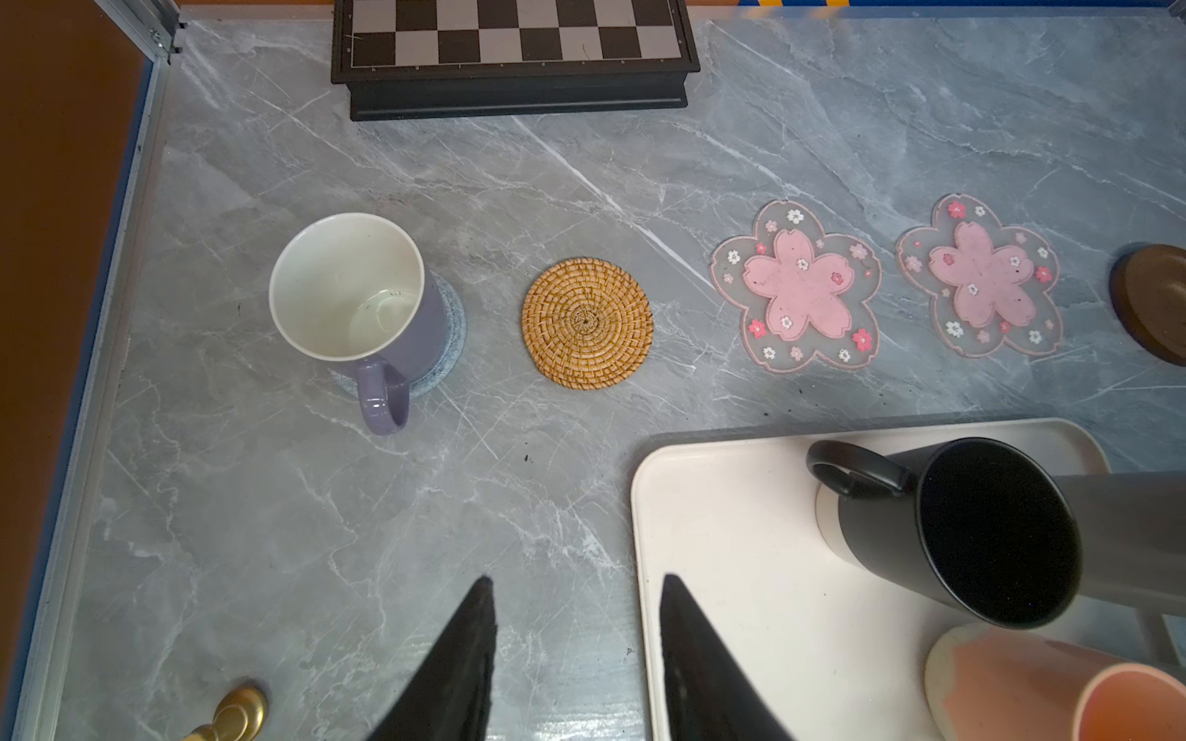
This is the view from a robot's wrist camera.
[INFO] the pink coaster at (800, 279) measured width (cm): 14.7
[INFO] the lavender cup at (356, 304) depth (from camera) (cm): 31.2
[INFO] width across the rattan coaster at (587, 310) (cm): 10.5
